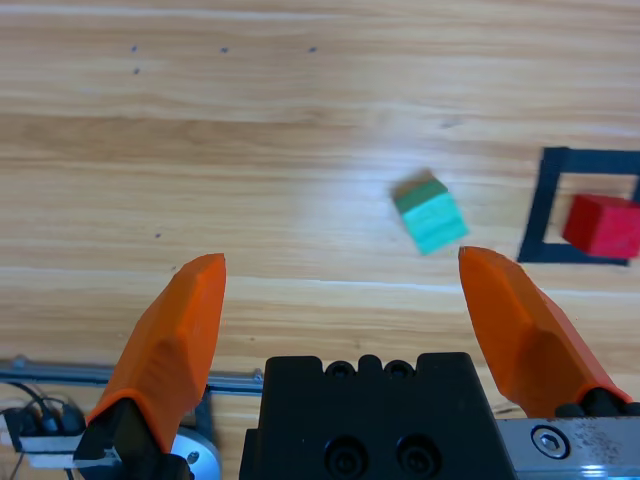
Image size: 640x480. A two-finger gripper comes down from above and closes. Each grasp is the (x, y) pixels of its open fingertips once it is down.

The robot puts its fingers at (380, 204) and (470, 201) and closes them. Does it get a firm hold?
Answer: Yes

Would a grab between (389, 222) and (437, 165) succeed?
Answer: Yes

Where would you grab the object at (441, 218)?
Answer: [[392, 229], [461, 194]]

